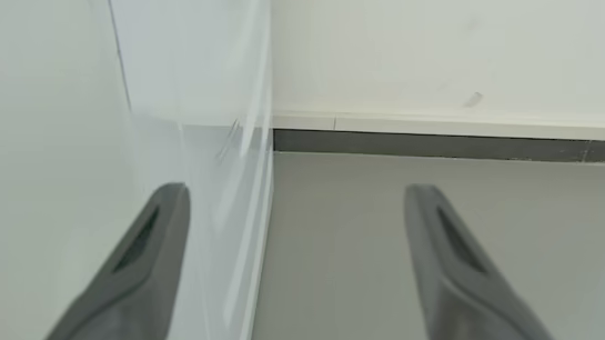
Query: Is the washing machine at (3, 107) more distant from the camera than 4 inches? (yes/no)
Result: Yes.
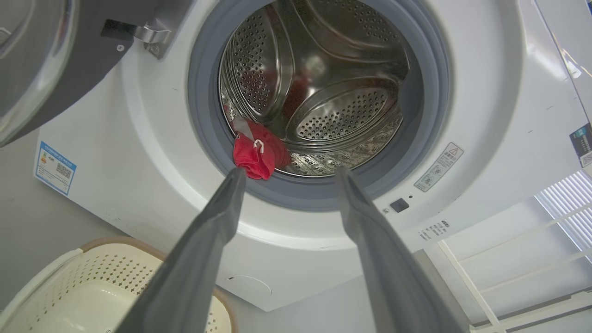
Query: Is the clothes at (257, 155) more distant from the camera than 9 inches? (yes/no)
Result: Yes.
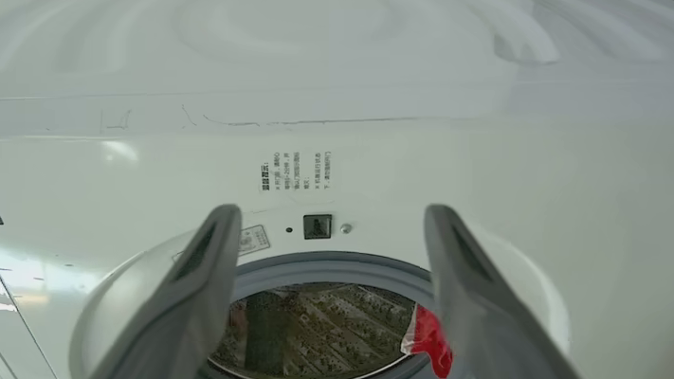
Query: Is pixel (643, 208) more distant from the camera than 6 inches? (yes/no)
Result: Yes.
